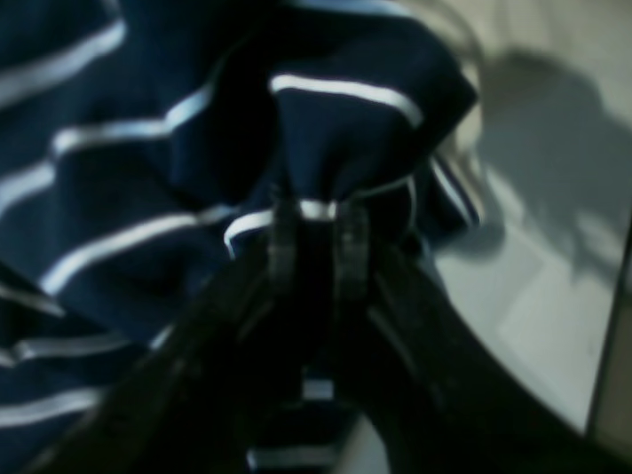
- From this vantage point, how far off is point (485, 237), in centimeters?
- around 22.7 cm
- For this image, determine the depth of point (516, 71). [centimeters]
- around 25.4 cm
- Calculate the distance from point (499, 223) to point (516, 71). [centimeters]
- around 8.5 cm
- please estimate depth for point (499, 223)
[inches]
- around 9.0 in
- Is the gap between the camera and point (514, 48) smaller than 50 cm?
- yes
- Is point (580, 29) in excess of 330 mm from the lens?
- no
